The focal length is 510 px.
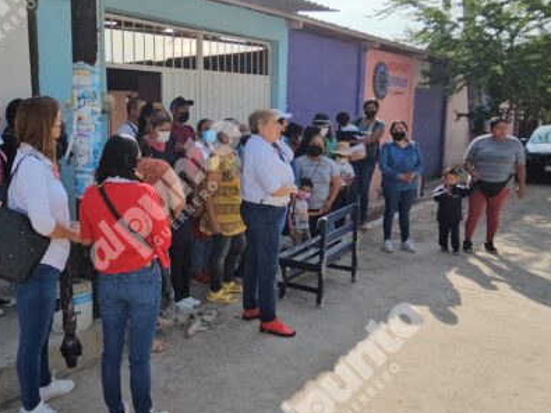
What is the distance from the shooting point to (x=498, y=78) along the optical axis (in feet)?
42.1

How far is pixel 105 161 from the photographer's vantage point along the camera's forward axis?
2.50 metres

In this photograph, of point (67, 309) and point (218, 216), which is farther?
point (218, 216)

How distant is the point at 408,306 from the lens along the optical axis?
17.1 feet

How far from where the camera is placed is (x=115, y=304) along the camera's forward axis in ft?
8.50

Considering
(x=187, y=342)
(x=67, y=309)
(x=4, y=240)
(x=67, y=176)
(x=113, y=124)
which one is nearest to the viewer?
(x=4, y=240)

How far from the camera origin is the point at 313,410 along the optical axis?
3.33 metres

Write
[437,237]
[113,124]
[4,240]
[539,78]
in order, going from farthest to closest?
1. [539,78]
2. [437,237]
3. [113,124]
4. [4,240]

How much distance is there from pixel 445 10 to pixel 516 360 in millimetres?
11263

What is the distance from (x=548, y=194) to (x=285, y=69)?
23.8 feet

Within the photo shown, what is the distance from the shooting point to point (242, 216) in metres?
4.45

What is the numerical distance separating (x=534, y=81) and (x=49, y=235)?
41.0 feet

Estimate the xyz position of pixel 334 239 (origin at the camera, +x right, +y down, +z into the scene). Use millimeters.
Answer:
(548, 321, 5328)

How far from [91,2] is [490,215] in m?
5.74

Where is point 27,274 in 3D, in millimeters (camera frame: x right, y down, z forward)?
(-1271, 351, 2430)

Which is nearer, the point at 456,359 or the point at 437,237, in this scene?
the point at 456,359

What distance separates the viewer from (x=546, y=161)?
1392 cm

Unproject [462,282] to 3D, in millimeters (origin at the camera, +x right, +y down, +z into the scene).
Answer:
(1955, 806, 6018)

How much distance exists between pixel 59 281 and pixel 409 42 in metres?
12.8

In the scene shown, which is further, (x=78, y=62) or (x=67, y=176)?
(x=67, y=176)

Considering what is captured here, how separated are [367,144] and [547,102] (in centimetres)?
783

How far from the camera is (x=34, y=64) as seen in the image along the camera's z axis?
15.2 feet

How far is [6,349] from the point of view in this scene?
3.29 metres
